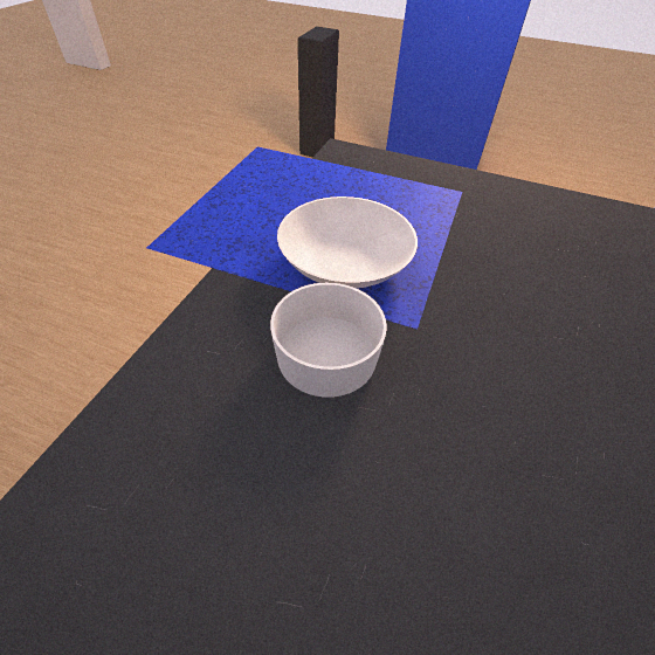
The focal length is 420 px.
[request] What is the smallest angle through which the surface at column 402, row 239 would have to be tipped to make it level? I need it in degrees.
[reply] 55 deg
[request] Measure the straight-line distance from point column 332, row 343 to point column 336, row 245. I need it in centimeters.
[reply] 18 centimetres
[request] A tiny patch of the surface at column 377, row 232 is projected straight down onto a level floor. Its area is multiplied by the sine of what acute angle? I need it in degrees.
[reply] 49 deg
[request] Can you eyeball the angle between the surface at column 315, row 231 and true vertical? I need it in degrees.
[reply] 50 deg
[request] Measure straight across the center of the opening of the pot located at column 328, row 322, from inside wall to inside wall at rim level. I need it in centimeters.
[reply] 11 centimetres
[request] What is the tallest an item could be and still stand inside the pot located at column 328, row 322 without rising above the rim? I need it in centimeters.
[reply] 5 centimetres
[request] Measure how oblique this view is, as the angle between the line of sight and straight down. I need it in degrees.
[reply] 41 deg
